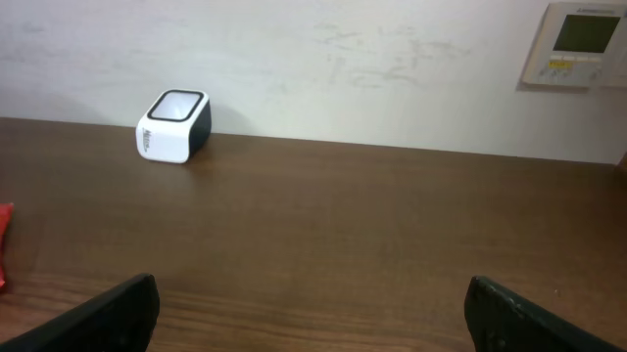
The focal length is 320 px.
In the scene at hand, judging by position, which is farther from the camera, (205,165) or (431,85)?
(431,85)

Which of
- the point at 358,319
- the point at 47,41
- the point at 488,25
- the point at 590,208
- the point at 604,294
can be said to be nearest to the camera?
the point at 358,319

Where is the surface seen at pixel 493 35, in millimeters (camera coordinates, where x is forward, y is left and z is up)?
(521, -302, 230)

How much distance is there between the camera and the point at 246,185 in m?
0.474

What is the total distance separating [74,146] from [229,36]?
1.103 feet

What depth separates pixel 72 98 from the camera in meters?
0.630

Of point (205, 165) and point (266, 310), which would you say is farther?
point (205, 165)

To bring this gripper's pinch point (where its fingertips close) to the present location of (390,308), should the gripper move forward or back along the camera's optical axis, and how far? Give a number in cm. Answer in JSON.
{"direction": "forward", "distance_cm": 20.2}

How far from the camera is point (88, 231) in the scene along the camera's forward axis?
367mm

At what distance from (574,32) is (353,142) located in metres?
0.398

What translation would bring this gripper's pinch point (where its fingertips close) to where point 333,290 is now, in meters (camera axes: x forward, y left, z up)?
(0.216, -0.023, -0.079)

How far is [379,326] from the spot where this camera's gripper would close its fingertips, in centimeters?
21.8

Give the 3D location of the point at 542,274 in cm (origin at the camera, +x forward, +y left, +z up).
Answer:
(34.7, -25.5, -11.0)

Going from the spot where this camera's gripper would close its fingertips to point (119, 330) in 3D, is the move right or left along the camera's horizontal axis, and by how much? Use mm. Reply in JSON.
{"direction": "left", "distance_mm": 46}

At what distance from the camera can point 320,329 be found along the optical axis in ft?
0.898

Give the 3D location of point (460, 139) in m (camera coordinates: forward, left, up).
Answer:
(0.616, -0.292, 0.069)

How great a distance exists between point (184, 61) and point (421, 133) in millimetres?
465

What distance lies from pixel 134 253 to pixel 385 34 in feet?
1.606

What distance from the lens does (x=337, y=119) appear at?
0.614m

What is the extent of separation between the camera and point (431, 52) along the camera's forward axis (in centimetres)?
54.1

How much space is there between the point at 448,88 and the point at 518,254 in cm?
31.8

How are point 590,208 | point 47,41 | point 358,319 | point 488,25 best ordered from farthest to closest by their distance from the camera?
point 47,41 → point 488,25 → point 590,208 → point 358,319

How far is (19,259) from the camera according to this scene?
32.4 cm

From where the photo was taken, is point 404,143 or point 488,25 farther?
point 404,143

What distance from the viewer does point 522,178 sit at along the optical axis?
0.544m

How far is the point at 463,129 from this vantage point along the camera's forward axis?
60.6cm
